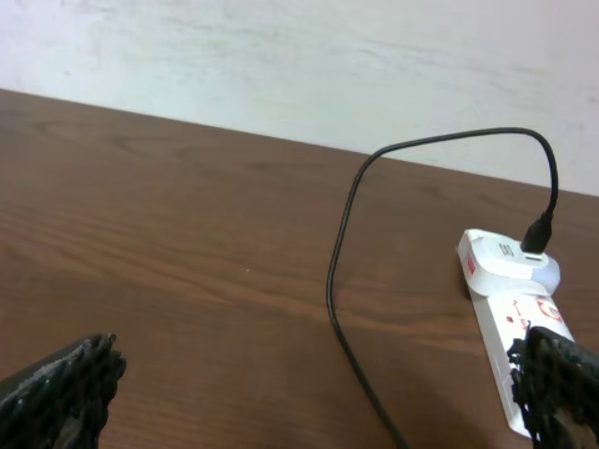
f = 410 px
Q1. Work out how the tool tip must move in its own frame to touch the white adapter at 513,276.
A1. Move 0.161 m right, 0.100 m down and 0.201 m forward.

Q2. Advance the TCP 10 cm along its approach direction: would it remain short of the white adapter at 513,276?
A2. yes

